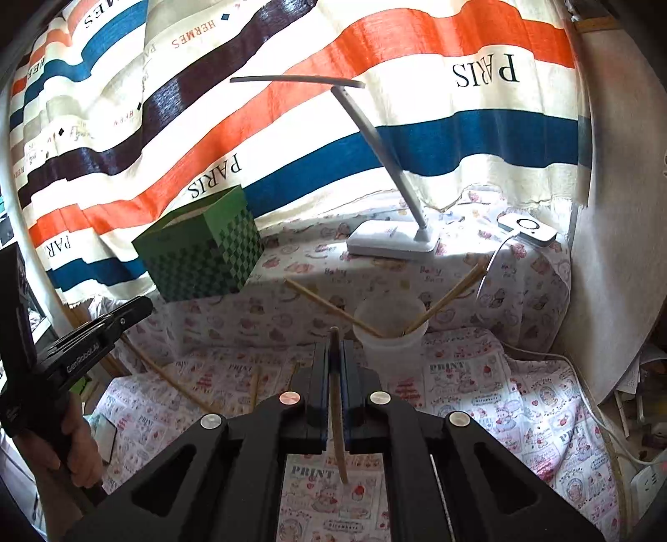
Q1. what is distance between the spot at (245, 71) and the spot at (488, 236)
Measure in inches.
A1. 18.5

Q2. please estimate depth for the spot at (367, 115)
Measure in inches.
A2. 11.1

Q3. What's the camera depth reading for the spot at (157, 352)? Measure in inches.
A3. 21.1

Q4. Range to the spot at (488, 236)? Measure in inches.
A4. 13.1

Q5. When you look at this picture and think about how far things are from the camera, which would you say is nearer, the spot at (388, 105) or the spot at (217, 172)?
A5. spot at (388, 105)

